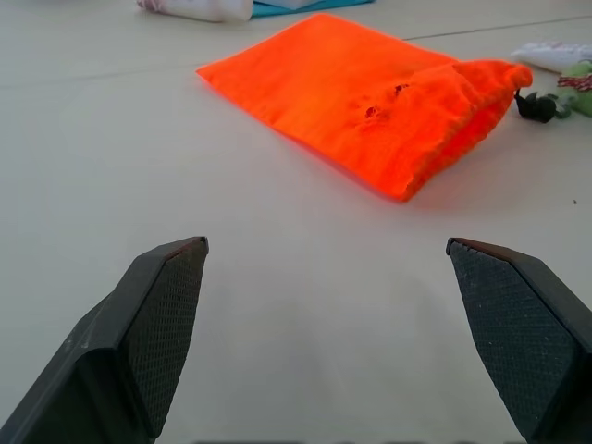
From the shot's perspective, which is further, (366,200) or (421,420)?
(366,200)

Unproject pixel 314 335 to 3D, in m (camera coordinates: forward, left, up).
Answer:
(0.125, -0.006, -0.037)

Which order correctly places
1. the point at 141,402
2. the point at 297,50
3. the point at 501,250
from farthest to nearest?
the point at 297,50
the point at 501,250
the point at 141,402

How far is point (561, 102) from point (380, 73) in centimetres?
13.2

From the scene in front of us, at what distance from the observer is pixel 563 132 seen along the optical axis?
9.29 inches

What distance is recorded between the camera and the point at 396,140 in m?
0.198

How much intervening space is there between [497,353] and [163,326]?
0.070 metres

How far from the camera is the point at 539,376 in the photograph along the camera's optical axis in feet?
0.213

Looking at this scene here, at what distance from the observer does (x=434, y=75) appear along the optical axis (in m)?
0.207

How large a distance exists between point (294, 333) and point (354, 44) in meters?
0.242

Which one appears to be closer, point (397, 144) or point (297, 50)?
point (397, 144)

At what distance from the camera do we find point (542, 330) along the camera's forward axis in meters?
0.065

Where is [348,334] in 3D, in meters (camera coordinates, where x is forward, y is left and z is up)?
(0.126, -0.018, -0.037)

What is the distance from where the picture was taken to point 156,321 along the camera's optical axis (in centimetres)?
6.9

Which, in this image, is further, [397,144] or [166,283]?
[397,144]

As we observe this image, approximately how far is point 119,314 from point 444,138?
0.172 m

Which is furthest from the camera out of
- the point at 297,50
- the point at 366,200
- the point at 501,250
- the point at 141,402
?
the point at 297,50

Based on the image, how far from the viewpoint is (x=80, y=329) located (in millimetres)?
61

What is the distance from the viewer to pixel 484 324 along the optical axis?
85 millimetres

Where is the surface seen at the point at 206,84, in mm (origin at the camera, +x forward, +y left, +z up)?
(282, 69, 110)

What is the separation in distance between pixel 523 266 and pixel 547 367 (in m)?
0.020

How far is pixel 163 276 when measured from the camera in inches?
2.86
